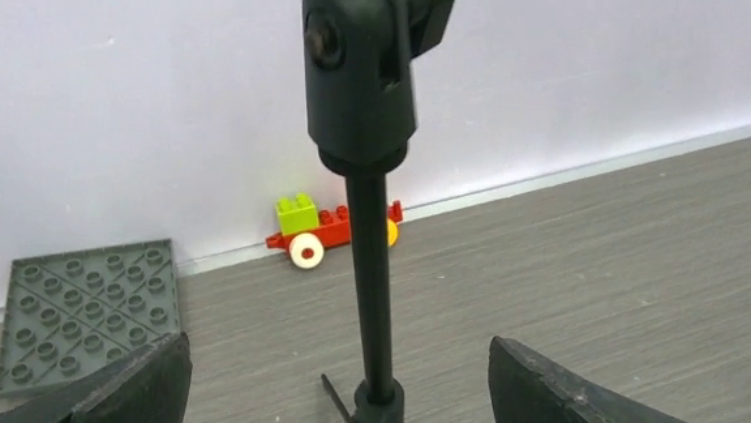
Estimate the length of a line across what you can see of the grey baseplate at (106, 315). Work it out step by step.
Physical size ≈ 12.7 cm
Edges: (4, 330), (176, 306)
Size in the image = √((176 - 4)² + (330 - 306)²) = 174 px
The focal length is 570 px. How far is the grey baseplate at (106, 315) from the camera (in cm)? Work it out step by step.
Distance = focal length · physical size / size in the image = 570 · 12.7 / 174 = 41.6 cm
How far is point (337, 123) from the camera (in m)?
0.122
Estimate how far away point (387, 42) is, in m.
0.110
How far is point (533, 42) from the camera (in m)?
0.445
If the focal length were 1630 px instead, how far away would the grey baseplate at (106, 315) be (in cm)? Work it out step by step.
Distance = focal length · physical size / size in the image = 1630 · 12.7 / 174 = 119.0 cm
